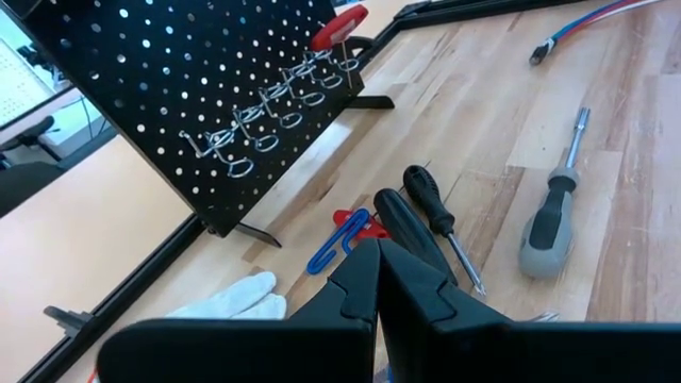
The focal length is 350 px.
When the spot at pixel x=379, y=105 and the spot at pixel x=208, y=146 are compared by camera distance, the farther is the spot at pixel x=379, y=105.
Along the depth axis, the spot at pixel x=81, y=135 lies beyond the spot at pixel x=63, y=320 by 1881 mm.
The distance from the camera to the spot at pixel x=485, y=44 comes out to 554 mm.
